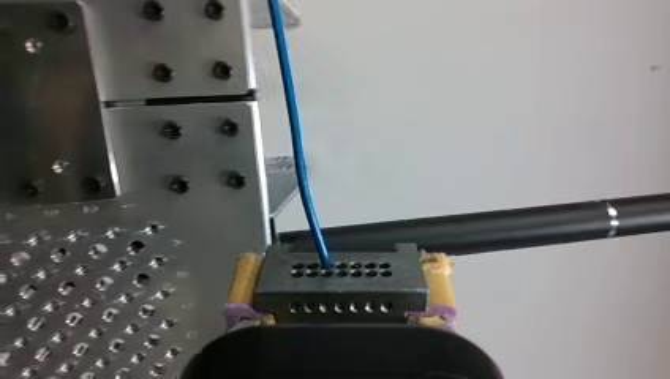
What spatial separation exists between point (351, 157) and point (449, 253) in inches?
3.93

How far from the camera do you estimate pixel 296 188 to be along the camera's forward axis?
0.297 meters

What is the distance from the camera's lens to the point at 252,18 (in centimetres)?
26.7

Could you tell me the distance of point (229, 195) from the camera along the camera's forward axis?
27.2cm

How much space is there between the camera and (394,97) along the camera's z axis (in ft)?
1.078

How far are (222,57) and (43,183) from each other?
11.4 centimetres

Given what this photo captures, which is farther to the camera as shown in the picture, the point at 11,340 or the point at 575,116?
the point at 575,116

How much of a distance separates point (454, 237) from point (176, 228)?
0.190 meters

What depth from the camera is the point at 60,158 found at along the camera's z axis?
24.8 centimetres

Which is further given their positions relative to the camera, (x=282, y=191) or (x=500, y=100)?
(x=500, y=100)

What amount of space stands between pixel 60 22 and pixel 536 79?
307mm

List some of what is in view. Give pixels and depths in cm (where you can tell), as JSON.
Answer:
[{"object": "black rod", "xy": [490, 226], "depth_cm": 34.8}, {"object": "black multi-hole connector", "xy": [340, 286]}, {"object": "cable", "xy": [296, 135]}]

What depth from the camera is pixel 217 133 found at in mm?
263

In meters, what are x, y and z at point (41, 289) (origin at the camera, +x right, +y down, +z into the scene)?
(-0.165, 0.049, 0.267)

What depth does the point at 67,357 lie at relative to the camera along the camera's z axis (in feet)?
0.917

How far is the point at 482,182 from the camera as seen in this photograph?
360mm

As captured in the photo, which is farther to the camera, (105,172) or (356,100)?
(356,100)

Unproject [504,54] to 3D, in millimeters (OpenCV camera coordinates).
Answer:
(120, -106, 342)
